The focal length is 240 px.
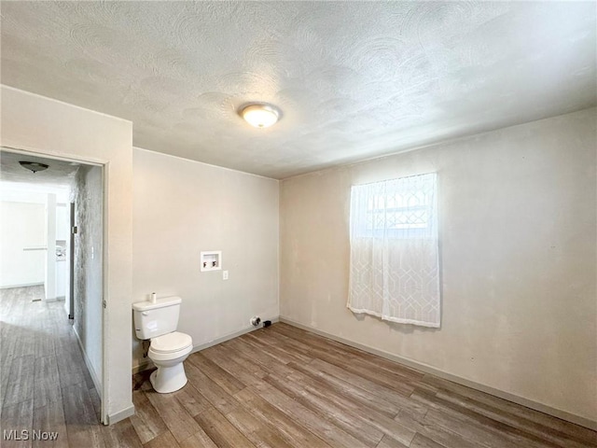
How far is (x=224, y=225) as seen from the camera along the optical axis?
138 inches

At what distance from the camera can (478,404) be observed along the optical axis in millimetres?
2137

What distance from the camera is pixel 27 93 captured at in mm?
1621

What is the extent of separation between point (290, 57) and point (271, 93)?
378mm

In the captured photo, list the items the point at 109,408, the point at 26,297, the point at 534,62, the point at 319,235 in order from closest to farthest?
the point at 534,62 < the point at 109,408 < the point at 319,235 < the point at 26,297

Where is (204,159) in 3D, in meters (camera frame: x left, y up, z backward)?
(1.19, 0.82, -3.11)

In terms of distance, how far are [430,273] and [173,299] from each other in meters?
2.85

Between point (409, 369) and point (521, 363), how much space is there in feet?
3.28

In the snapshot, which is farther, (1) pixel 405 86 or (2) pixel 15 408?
(2) pixel 15 408

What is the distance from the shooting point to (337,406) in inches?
83.9

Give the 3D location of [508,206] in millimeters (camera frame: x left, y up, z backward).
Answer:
(-1903, 156, -2213)

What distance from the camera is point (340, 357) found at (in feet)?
9.85

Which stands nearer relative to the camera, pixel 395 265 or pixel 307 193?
pixel 395 265

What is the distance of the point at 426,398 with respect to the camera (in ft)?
7.34

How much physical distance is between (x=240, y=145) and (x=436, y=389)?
3.12 metres

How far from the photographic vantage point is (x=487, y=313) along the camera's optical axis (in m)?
2.29

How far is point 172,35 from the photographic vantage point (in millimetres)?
1148

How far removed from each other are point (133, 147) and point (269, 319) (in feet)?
10.1

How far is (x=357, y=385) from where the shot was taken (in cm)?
243

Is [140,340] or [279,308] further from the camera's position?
[279,308]

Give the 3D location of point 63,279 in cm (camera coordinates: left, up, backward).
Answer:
(549, -130, -573)

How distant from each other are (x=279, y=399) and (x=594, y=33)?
3.14 m

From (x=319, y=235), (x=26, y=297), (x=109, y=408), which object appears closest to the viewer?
(x=109, y=408)
